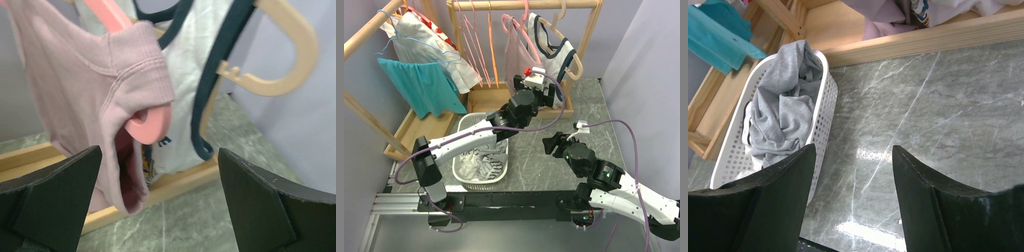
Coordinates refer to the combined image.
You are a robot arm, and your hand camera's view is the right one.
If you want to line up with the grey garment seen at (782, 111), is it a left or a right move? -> Left
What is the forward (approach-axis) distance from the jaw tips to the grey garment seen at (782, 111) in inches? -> About 6.6 inches
